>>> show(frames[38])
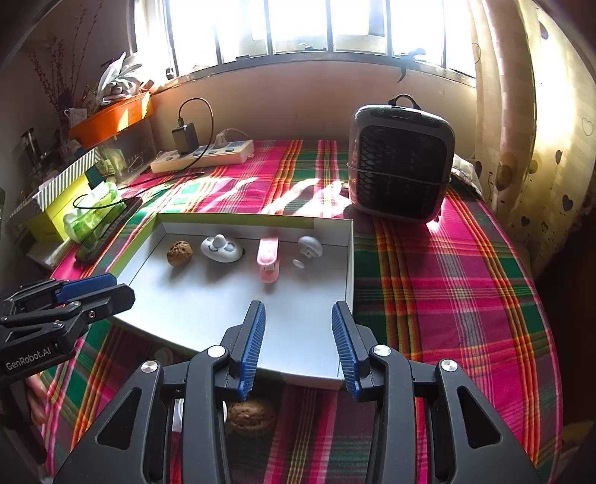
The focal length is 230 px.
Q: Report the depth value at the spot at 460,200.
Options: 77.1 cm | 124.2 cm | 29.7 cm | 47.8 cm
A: 29.7 cm
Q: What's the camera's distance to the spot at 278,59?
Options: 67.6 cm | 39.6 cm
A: 39.6 cm
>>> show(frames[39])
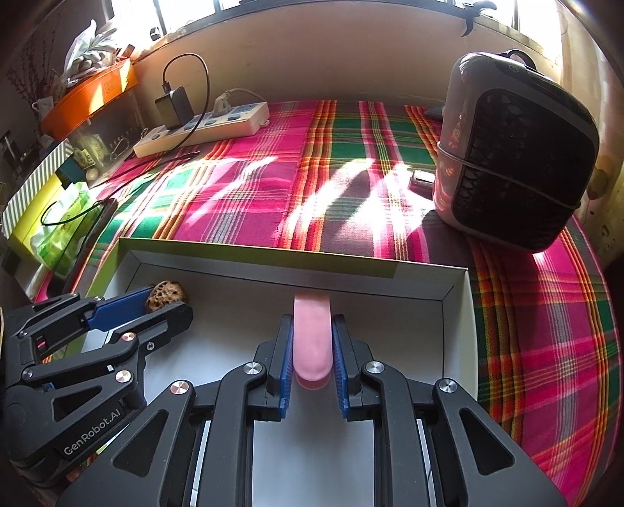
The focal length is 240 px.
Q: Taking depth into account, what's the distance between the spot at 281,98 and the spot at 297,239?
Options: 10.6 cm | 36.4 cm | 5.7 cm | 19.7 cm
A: 36.4 cm
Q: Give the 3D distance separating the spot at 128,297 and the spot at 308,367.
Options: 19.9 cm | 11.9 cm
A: 11.9 cm
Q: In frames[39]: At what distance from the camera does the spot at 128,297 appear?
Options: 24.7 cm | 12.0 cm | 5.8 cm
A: 12.0 cm
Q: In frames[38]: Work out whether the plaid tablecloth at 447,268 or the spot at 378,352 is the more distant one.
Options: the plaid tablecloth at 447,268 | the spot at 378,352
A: the plaid tablecloth at 447,268
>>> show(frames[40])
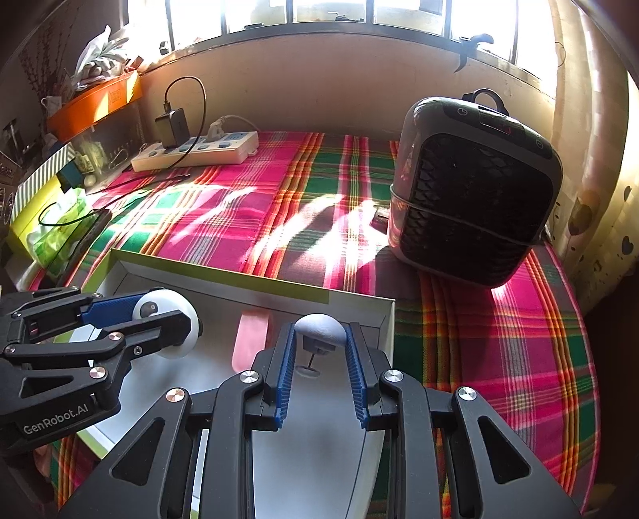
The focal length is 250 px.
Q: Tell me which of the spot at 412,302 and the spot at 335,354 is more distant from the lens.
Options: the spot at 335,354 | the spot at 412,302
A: the spot at 412,302
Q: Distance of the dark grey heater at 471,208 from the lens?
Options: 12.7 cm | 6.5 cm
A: 12.7 cm
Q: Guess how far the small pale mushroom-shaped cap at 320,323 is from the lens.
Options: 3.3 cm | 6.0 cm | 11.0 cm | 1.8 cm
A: 11.0 cm
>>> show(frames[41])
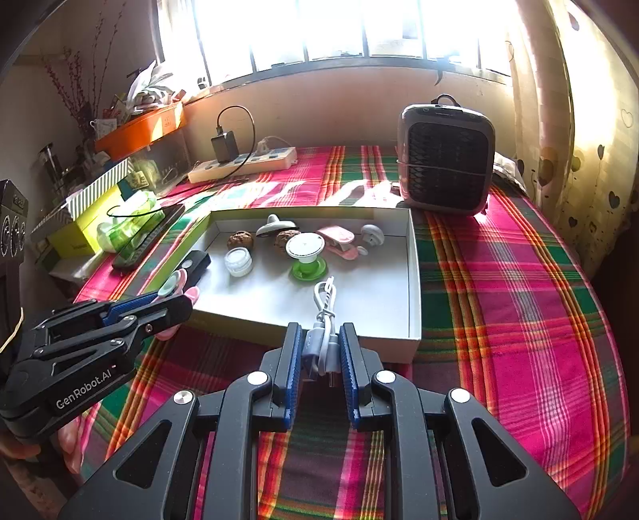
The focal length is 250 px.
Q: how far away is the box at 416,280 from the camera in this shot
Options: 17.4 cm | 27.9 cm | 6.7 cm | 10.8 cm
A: 17.4 cm
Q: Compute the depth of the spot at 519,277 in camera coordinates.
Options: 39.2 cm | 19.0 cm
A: 19.0 cm
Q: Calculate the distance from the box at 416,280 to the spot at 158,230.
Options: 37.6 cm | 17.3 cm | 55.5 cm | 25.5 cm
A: 37.6 cm
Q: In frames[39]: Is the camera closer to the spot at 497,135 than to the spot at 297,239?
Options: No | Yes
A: Yes
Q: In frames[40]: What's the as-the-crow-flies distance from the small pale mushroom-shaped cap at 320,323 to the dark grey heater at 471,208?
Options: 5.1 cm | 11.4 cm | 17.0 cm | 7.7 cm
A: 11.4 cm
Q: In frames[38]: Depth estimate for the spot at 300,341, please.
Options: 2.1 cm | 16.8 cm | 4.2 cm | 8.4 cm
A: 16.8 cm
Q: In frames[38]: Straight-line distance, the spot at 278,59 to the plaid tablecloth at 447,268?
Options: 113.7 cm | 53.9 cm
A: 53.9 cm
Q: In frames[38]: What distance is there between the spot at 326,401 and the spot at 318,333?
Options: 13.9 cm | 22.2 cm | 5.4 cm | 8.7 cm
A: 5.4 cm
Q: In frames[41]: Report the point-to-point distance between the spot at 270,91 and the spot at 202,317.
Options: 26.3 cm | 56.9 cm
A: 56.9 cm
